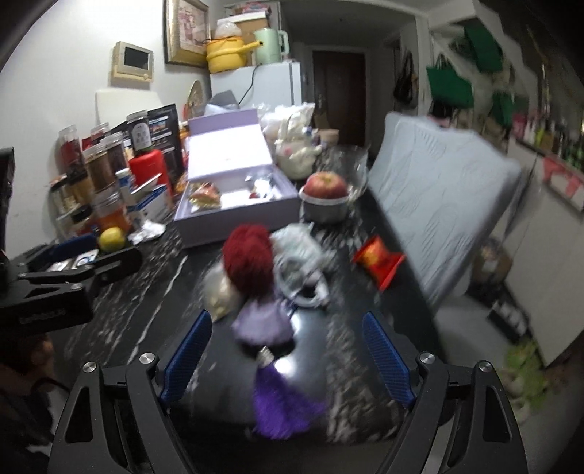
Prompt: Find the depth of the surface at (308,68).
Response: I'd estimate 288.5 centimeters.

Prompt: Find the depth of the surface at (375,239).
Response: I'd estimate 31.6 centimeters.

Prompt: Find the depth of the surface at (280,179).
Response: I'd estimate 49.7 centimeters.

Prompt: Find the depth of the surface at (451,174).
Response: I'd estimate 37.9 centimeters.

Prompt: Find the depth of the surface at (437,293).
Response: I'd estimate 37.0 centimeters.

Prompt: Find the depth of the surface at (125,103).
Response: I'd estimate 49.8 centimeters.

